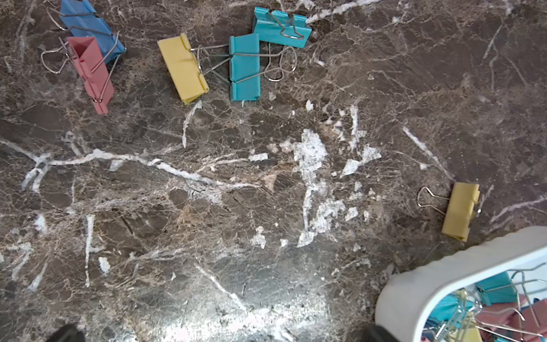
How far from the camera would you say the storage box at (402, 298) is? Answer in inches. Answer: 10.9 inches
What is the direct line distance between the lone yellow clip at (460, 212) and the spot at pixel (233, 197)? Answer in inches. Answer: 8.8 inches
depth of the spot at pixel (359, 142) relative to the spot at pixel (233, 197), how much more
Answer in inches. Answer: 1.7 inches
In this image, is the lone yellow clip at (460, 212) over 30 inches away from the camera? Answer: No
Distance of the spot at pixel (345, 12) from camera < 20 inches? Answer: Yes
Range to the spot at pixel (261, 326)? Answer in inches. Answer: 10.8 inches
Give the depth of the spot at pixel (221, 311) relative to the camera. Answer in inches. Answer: 10.4 inches
